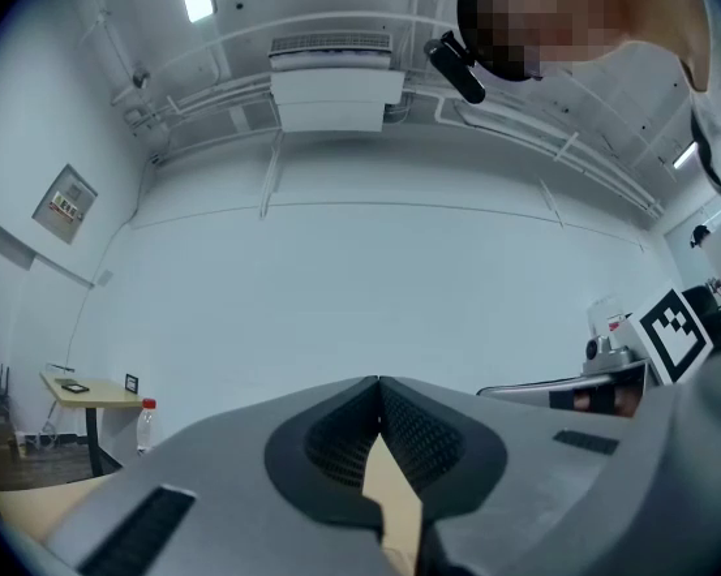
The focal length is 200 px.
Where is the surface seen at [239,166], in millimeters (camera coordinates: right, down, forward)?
(-1180, -1150, 1557)

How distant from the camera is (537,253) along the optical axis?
4.006ft

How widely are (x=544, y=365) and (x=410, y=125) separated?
249.0 cm

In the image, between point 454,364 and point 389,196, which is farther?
point 389,196

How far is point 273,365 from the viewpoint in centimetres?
96.5

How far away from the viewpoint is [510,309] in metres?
1.058

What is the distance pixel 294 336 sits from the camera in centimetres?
102.1

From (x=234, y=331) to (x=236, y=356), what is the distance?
0.466ft

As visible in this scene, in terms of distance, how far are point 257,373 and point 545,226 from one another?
2510mm

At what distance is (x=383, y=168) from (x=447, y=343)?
1478 mm

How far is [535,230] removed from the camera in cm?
131.0

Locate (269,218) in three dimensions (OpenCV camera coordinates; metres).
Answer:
(-0.664, -0.498, 1.321)

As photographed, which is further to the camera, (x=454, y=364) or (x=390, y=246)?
(x=390, y=246)

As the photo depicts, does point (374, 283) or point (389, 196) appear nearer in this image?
point (374, 283)

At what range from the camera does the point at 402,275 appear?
1.149 meters

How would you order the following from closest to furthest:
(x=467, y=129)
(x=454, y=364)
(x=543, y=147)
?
(x=454, y=364), (x=543, y=147), (x=467, y=129)

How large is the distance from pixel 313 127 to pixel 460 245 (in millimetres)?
1569

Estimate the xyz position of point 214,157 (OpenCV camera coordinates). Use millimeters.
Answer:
(-1607, -1390, 1636)

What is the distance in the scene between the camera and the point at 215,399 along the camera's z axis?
2.911 feet

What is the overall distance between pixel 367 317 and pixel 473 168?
71.32 inches

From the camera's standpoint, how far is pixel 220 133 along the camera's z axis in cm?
161.3

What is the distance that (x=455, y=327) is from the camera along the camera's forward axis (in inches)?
40.49

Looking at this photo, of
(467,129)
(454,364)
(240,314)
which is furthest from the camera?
(467,129)
